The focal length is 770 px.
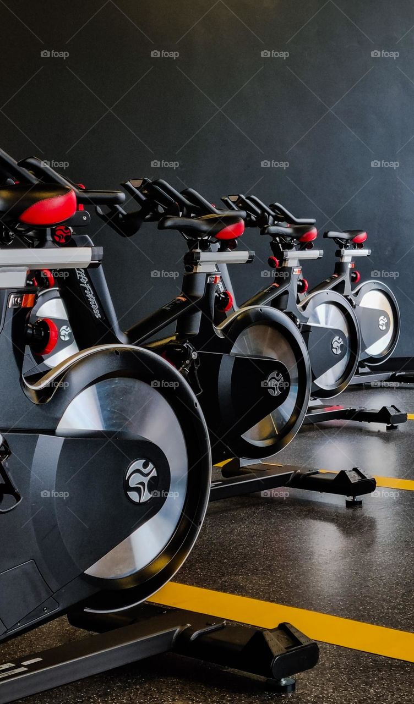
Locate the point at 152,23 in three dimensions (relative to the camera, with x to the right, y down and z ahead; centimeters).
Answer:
(-41, -244, 575)

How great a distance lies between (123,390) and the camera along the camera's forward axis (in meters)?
1.98

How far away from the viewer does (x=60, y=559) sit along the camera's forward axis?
174 centimetres

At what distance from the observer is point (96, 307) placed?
8.23 ft

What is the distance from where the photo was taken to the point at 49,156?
5.41m

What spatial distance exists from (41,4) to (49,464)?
457cm

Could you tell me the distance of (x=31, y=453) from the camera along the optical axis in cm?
169

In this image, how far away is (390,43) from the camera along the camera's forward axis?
22.1 feet

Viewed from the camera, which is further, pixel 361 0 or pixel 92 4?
pixel 361 0

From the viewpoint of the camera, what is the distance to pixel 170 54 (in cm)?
583

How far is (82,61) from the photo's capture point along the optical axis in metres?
5.50

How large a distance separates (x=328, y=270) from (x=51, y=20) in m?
2.98

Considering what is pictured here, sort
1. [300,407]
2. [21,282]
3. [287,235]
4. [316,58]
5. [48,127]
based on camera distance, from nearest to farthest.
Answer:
[21,282], [300,407], [287,235], [48,127], [316,58]

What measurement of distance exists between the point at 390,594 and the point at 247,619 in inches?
18.4

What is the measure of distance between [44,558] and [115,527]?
0.73 feet

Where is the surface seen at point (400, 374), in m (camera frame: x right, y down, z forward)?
(1.51, 0.18, 6.05)

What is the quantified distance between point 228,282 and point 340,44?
3900 mm

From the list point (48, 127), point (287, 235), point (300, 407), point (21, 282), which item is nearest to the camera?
point (21, 282)

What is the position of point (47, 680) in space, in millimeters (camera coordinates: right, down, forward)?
(-347, 716, 1686)

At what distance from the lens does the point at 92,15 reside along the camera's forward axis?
218 inches

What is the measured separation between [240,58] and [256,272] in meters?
1.69

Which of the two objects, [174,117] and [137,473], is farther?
[174,117]
